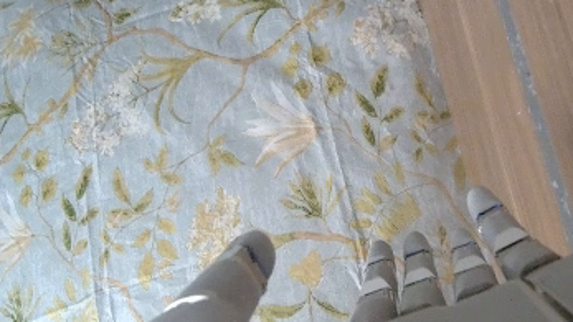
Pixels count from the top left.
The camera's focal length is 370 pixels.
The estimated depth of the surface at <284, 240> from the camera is 47.2 cm.
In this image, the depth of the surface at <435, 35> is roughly 48.8 cm.
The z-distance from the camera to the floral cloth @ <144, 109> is 60.1 cm.
